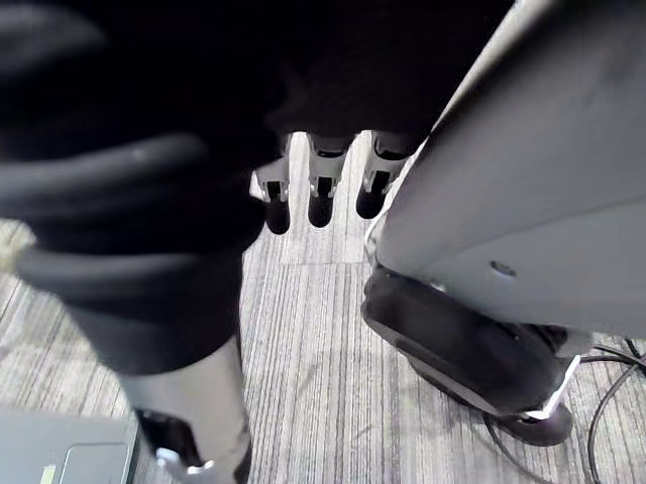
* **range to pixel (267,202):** 15.0 cm
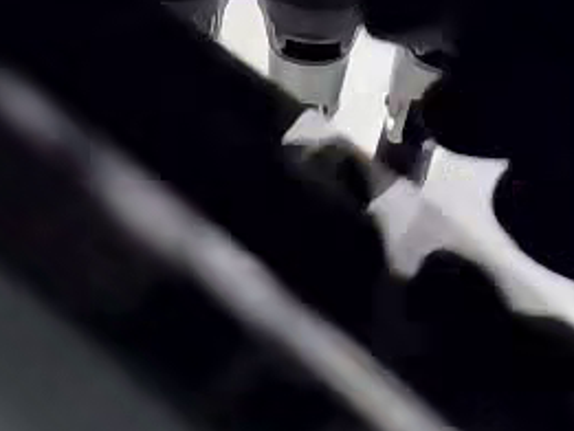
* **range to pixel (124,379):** 6.4 cm
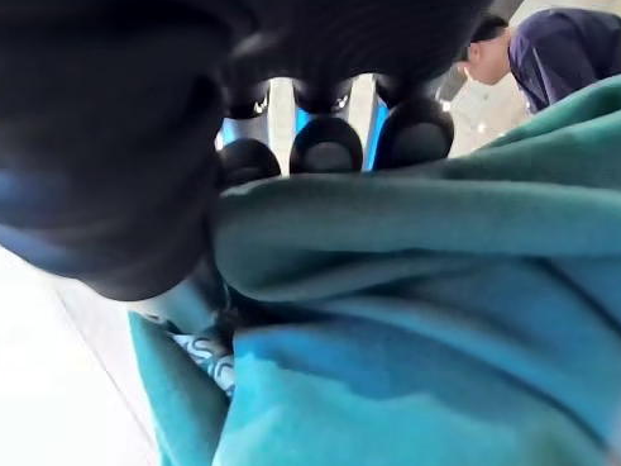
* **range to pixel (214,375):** 9.1 cm
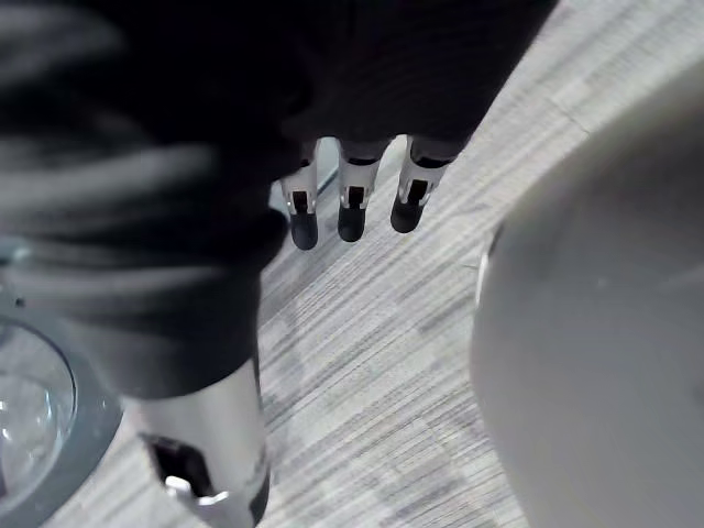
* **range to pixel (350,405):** 64.2 cm
